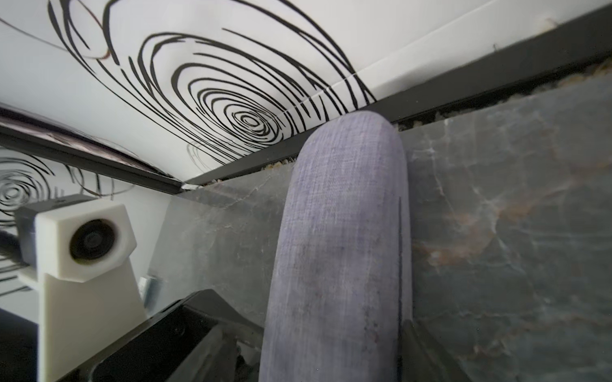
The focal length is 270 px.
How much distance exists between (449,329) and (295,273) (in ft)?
0.20

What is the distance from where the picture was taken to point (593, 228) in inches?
3.05

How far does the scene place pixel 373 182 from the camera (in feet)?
0.36

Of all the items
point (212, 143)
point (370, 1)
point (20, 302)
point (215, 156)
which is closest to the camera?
point (370, 1)

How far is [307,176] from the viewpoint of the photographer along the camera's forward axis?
131 millimetres

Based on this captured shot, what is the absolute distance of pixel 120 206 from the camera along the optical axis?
0.15m

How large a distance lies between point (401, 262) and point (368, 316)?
0.02m

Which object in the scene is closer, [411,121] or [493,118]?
[493,118]

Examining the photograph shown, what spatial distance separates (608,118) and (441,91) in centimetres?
8.1

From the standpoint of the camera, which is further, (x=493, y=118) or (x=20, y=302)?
(x=20, y=302)

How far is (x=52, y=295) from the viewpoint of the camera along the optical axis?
135 mm

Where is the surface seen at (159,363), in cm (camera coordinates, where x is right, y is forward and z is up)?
(-8.2, 16.0, -9.1)

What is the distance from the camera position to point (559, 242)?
83 mm

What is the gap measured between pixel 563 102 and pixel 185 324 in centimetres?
21.3

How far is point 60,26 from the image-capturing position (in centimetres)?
23.1

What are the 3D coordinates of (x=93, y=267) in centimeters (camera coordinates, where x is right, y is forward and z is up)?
(-10.7, 14.3, -3.6)

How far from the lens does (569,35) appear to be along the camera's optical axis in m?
0.11

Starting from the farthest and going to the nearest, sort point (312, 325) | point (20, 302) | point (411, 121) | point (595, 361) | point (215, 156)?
point (20, 302)
point (215, 156)
point (411, 121)
point (312, 325)
point (595, 361)

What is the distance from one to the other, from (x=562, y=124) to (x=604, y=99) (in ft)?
0.04

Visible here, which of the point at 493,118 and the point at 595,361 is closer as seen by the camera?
the point at 595,361

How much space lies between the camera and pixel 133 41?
8.86 inches

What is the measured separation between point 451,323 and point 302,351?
5.6 cm

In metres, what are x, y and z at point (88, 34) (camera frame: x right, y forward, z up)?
(-0.184, 0.233, 0.125)
